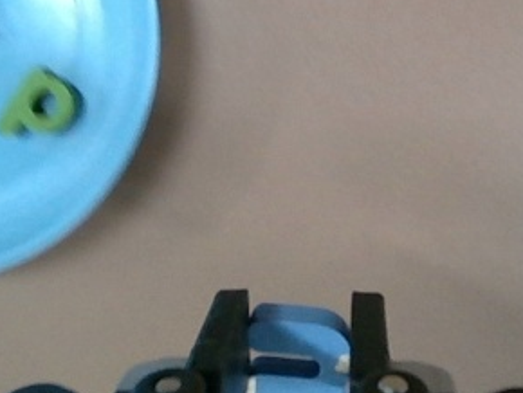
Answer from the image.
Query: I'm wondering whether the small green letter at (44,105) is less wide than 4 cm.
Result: yes
